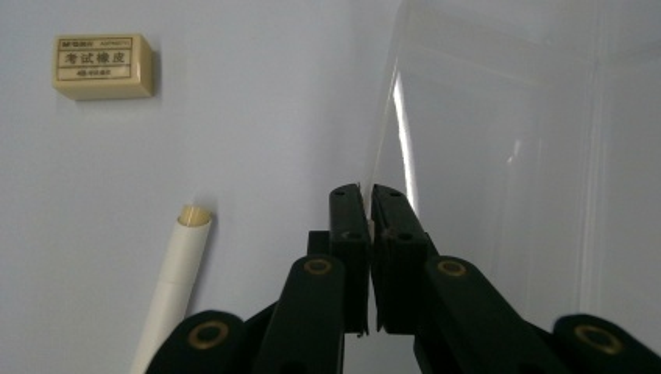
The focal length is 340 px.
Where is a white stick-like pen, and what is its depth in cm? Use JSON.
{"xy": [176, 281], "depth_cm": 12.3}
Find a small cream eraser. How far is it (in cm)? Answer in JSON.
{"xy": [100, 66], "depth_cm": 13.1}
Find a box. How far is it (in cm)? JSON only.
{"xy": [532, 156], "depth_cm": 13.2}
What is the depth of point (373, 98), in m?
0.15
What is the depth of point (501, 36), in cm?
16.0
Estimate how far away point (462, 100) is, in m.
0.14
